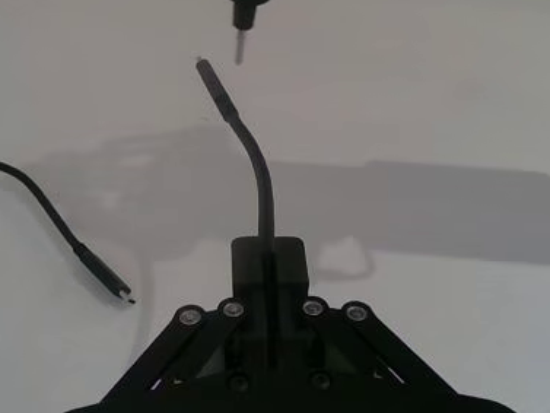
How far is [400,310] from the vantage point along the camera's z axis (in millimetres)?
263

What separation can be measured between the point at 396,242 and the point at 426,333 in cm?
5.1

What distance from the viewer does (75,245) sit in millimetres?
273

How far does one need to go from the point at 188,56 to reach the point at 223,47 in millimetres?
26

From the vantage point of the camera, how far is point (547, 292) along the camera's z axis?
10.81 inches

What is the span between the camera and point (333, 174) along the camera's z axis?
1.053 ft

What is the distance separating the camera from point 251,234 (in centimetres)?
29.2

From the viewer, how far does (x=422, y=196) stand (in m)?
0.312

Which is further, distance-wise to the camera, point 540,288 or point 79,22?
point 79,22

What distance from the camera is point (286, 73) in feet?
1.259

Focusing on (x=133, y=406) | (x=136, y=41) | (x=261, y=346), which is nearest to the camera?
(x=133, y=406)

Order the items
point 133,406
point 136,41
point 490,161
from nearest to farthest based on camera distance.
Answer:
point 133,406, point 490,161, point 136,41

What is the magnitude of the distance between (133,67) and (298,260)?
0.274 metres

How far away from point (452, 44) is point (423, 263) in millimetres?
205

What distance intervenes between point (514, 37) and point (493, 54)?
3.4 centimetres

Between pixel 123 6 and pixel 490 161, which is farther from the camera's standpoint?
pixel 123 6

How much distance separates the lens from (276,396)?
0.349ft

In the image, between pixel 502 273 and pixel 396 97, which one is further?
pixel 396 97

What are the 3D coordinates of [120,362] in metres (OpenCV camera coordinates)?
(-0.065, 0.066, 0.240)

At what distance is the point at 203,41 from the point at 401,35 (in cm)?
14.5

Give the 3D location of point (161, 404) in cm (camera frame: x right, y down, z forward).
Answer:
(-2.1, 3.6, 10.4)

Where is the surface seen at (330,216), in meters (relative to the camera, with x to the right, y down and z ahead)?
(0.028, 0.005, 0.300)

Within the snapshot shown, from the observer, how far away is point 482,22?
440 mm
